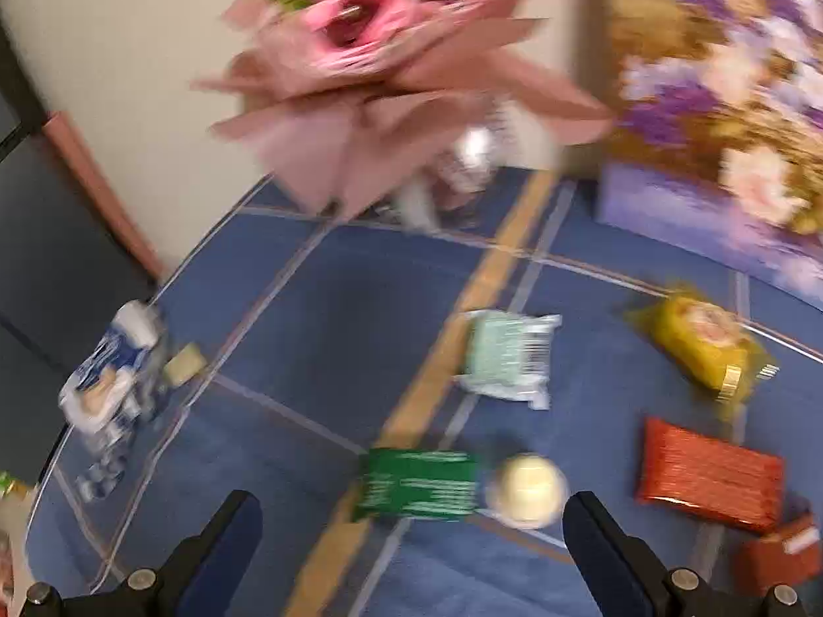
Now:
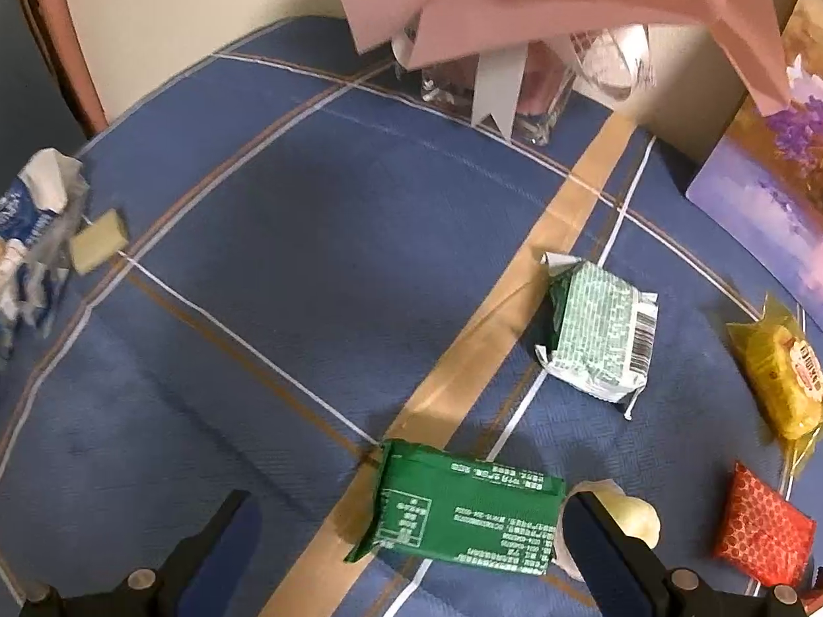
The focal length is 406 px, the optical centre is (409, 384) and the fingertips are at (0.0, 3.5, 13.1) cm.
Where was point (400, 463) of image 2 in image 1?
[372, 457]
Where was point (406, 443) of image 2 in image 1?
[376, 446]
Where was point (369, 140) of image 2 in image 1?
[349, 262]
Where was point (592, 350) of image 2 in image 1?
[494, 368]
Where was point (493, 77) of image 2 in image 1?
[409, 199]
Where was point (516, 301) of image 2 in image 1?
[450, 350]
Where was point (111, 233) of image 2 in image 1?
[193, 358]
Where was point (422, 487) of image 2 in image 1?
[386, 468]
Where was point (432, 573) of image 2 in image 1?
[410, 528]
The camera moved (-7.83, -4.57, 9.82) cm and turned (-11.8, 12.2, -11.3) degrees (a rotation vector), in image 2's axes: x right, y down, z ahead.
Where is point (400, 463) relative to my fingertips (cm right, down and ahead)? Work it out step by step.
In image 1: (372, 457)
Lens distortion: small
With the camera's turn undone = (372, 457) rotated by (11.8, -12.2, 11.3) degrees = (277, 357)
Shift in x = 277 - 400 = -123 px
Pixels from centre = 277 - 409 = -132 px
Depth = (focal length * move right - pixels from centre * move ahead) / shift = (406 * (-7.83) - (-132) * 9.82) / (-123) = (-3178.98 - (-1296.24)) / (-123) = -1882.74 / (-123) = 15.3 cm
Right of the camera = (x - centre x) * depth / focal length = (400 - 409) * 15.3 / 406 = -0.3 cm
Down from the camera = (y - centre y) * depth / focal length = (463 - 384) * 15.3 / 406 = 3.0 cm
Offset = (right, down, depth) - fingertips = (-0.3, 3.0, 15.3) - (0.0, 3.5, 13.1) = (-0.3, -0.5, 2.2) cm
Between the fingers? no
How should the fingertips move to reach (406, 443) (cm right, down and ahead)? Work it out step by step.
In image 1: (376, 446)
Lens distortion: small
With the camera's turn undone = (376, 446) rotated by (11.8, -12.2, 11.3) degrees = (283, 346)
Shift in x = 283 - 406 = -123 px
Pixels from centre = 283 - 409 = -126 px
Depth = (focal length * move right - pixels from centre * move ahead) / shift = (406 * (-7.83) - (-126) * 9.82) / (-123) = (-3178.98 - (-1237.32)) / (-123) = -1941.66 / (-123) = 15.8 cm
Right of the camera = (x - centre x) * depth / focal length = (406 - 409) * 15.8 / 406 = -0.1 cm
Down from the camera = (y - centre y) * depth / focal length = (443 - 384) * 15.8 / 406 = 2.3 cm
Offset = (right, down, depth) - fingertips = (-0.1, 2.3, 15.8) - (0.0, 3.5, 13.1) = (-0.1, -1.2, 2.7) cm
Between the fingers? no
